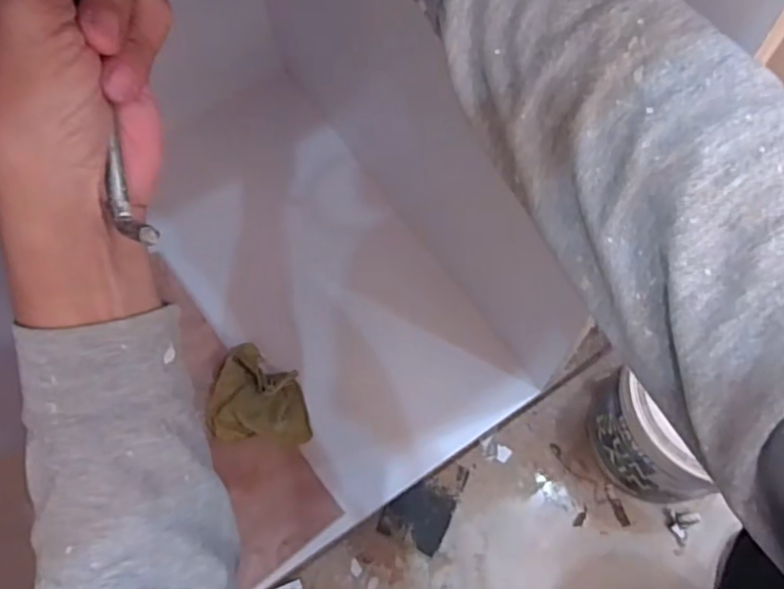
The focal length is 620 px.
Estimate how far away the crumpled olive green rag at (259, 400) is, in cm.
69.6
